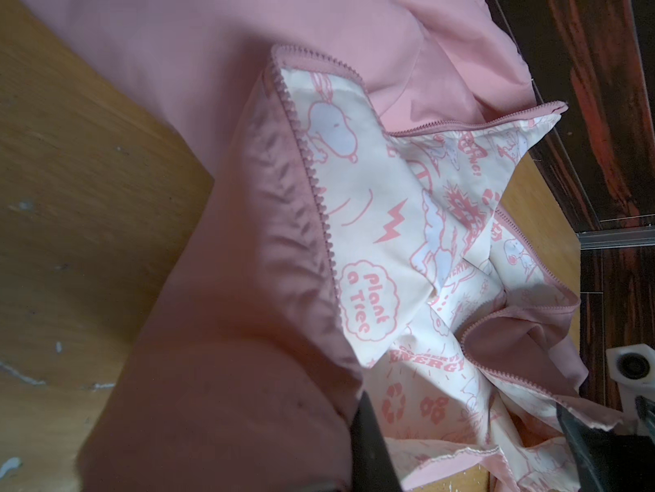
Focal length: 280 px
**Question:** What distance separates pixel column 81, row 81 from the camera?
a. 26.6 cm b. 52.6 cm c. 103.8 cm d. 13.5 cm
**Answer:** d

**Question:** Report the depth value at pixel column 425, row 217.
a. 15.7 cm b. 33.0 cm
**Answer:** a

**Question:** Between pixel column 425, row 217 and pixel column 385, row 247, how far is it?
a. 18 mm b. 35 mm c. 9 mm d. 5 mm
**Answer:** b

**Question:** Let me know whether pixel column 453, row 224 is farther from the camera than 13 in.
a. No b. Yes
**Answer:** a

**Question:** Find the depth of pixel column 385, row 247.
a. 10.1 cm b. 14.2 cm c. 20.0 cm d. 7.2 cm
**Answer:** b

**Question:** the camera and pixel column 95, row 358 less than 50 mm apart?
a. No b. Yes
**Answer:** a

